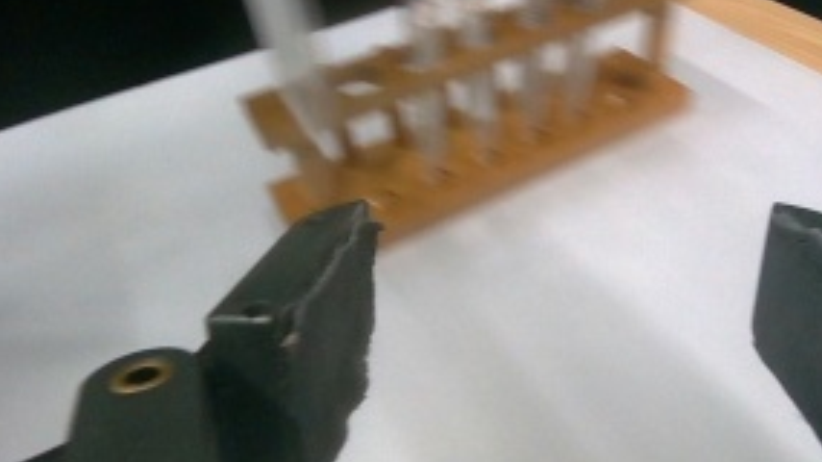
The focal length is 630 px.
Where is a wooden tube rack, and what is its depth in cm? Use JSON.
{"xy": [385, 177], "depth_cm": 32.7}
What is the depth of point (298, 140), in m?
0.25
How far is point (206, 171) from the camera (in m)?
0.36
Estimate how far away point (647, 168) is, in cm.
34.5
